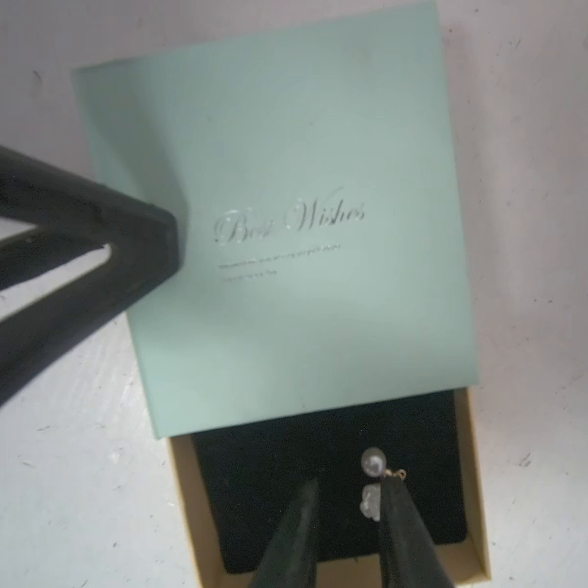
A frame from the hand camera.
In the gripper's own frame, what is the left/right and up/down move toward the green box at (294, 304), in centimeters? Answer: The sideways and vertical offset from the gripper's axis to the green box at (294, 304) is 1.0 cm left and 4.5 cm up.
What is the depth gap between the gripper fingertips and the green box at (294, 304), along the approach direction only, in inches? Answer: About 0.8 in, forward only.
